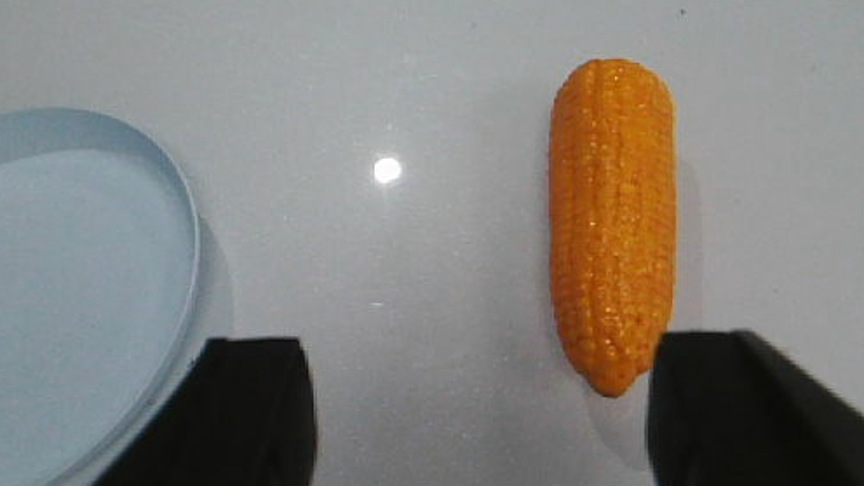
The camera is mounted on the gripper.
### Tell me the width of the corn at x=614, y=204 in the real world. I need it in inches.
1.8

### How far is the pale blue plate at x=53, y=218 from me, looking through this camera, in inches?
15.5

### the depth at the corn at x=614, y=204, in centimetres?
31.3

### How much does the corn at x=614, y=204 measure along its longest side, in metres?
0.130

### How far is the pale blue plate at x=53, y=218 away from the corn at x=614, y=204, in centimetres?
25.5

